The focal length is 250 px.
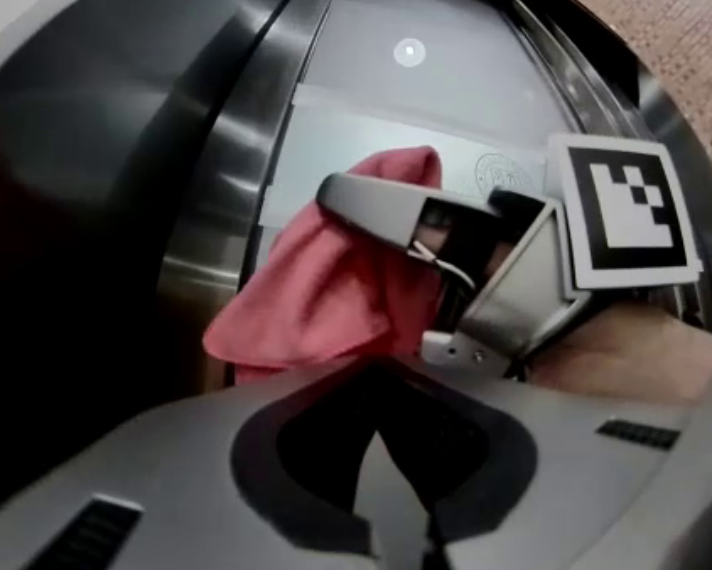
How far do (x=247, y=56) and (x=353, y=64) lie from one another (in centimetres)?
18.3

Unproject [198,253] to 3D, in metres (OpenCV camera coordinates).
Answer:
(-0.159, -0.026, 0.232)

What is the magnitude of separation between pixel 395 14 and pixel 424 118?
0.415m

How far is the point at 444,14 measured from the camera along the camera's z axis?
46.6 cm

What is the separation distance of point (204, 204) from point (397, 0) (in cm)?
78.5

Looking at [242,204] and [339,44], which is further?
[339,44]

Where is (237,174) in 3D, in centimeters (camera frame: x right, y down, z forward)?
(-13.7, -12.1, 25.5)

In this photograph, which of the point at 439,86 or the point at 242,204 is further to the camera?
the point at 439,86

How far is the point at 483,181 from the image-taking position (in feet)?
1.108

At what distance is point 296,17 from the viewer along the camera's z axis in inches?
12.97

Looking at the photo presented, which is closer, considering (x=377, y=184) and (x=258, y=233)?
(x=377, y=184)

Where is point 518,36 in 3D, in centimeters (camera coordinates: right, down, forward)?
(59.6, -85.9, 53.5)

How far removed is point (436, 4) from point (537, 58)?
1.245 feet

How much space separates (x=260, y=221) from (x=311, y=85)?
9.59 inches

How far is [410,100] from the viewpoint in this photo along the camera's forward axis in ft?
1.127

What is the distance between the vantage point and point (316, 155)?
11.34 inches

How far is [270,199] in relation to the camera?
26.4cm

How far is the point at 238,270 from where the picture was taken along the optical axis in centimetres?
23.9

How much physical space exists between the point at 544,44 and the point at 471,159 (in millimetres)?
691

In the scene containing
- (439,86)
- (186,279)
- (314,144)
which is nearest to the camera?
(186,279)

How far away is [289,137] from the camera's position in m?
0.284

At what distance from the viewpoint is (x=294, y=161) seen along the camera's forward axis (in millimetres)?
281

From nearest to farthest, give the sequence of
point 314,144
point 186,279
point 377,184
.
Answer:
point 377,184 → point 186,279 → point 314,144
